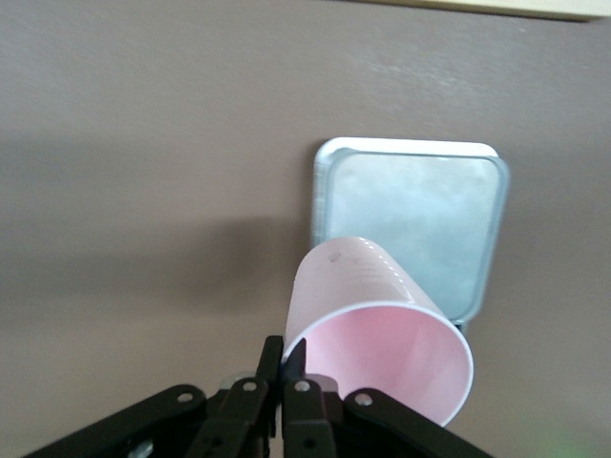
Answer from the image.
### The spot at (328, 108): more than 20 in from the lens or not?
Nope.

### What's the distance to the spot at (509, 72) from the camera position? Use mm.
289 mm.

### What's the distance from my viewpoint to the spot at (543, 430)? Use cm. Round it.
43 cm.

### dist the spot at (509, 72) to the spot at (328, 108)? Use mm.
147 mm.

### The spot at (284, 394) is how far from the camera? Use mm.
117 mm.

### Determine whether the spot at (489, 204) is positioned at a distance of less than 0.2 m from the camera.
Nope.

